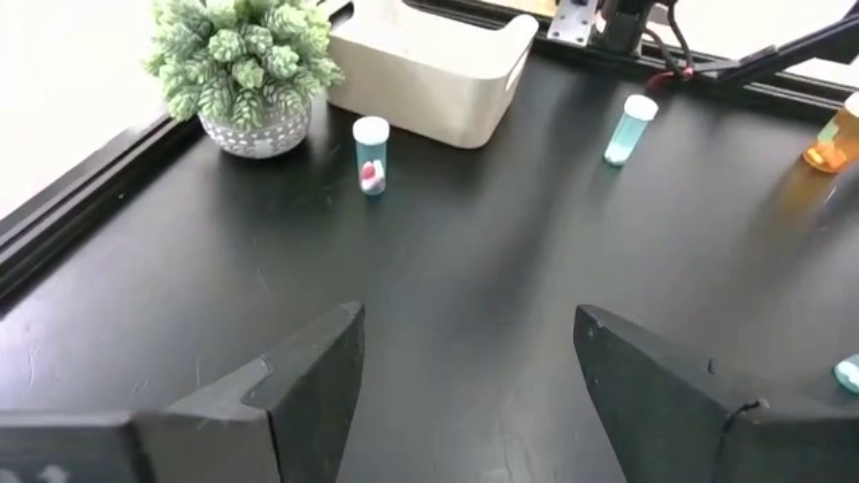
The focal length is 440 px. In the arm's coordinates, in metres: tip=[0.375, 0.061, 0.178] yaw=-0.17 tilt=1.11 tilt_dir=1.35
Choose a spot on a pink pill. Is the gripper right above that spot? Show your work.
Pink pill: pixel (367, 172)
Where the gripper would land: below the picture
Error right in the picture ~ -0.051 m
Error up in the picture ~ 0.222 m
Picture right, in the arm's axes = (cos(yaw), sin(yaw)) = (cos(-0.17), sin(-0.17)) = (0.986, -0.169)
Picture up, in the arm's axes = (-sin(yaw), cos(yaw)) = (0.169, 0.986)
Move = error right * picture right + error up * picture up = -0.051 * (0.986, -0.169) + 0.222 * (0.169, 0.986) = (-0.013, 0.228) m
New position = tip + move = (0.375, 0.061) + (-0.013, 0.228) = (0.362, 0.289) m
Distance to move = sqrt((-0.013)**2 + 0.228**2) = 0.228 m
Lined up (within 0.02 m)? 0.228 >= 0.02, so no
